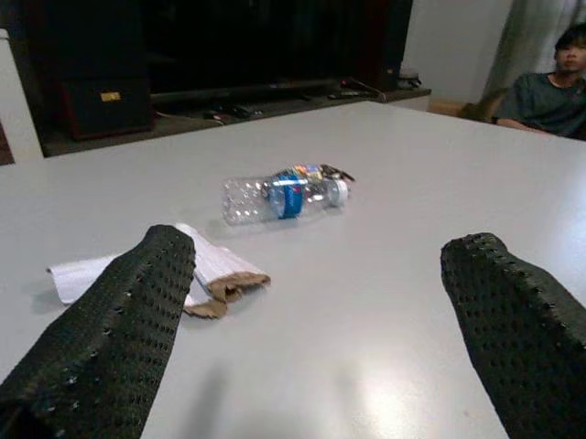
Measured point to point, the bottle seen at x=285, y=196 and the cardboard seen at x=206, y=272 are 12.6 centimetres apart.
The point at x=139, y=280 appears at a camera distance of 7.2 centimetres.
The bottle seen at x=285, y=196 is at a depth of 39.4 centimetres.
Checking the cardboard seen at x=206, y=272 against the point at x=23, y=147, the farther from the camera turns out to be the point at x=23, y=147.
